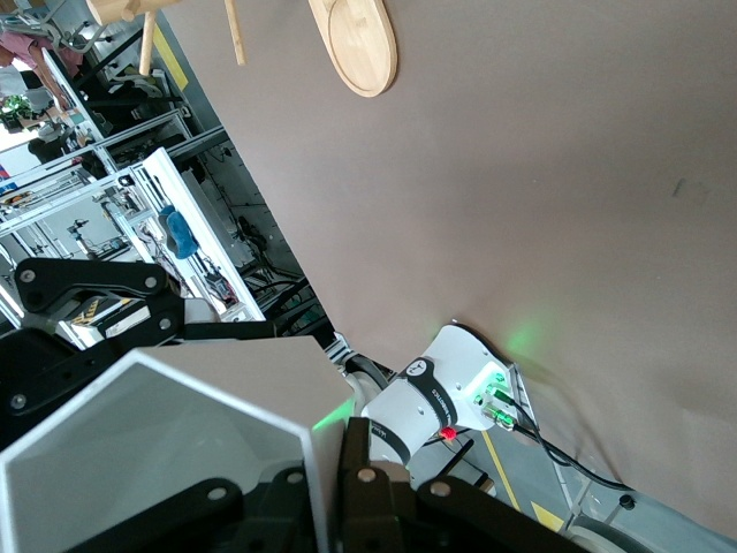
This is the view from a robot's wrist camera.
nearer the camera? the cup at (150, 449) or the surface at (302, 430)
The surface at (302, 430).
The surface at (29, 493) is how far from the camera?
13.4 centimetres.
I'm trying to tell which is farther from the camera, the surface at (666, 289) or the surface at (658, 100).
The surface at (666, 289).
